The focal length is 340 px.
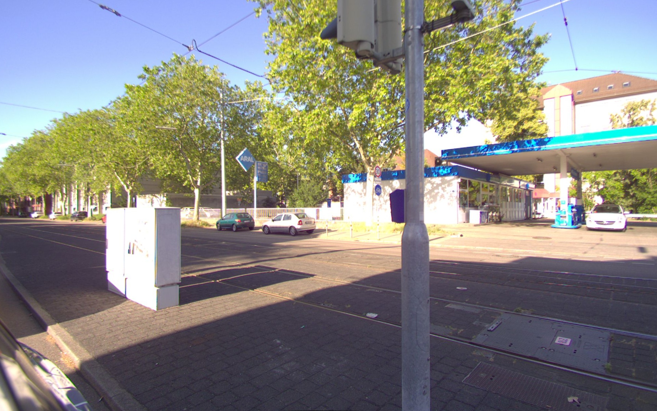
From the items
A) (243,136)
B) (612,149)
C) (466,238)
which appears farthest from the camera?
(243,136)

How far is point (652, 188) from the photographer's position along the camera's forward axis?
36254 mm

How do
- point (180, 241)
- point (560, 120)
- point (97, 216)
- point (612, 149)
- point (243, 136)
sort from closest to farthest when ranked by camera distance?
point (180, 241), point (612, 149), point (243, 136), point (560, 120), point (97, 216)

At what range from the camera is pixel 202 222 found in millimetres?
31722

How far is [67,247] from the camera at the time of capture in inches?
538

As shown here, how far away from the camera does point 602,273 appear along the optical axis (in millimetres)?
7106

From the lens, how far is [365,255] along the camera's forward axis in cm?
1029

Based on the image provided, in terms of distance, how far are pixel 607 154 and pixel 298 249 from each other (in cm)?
2182

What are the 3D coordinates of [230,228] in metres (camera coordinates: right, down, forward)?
(-7.08, 1.81, 26.07)

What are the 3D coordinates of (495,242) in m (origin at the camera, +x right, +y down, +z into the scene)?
(7.62, 1.64, 15.13)

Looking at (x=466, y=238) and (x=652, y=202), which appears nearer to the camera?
(x=466, y=238)

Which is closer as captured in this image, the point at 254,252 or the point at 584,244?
the point at 254,252

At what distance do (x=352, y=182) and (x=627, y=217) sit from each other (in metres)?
17.3

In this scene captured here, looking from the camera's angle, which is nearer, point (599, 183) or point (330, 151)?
point (330, 151)

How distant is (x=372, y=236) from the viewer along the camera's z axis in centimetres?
1935

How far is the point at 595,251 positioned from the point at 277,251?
36.2 feet

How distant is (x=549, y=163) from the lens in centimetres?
2546

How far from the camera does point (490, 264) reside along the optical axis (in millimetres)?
8331

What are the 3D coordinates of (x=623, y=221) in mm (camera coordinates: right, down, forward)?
(15962, 908, 18163)

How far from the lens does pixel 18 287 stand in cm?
628

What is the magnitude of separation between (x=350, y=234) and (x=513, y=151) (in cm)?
1082

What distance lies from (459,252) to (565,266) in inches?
154

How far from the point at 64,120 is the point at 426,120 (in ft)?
207
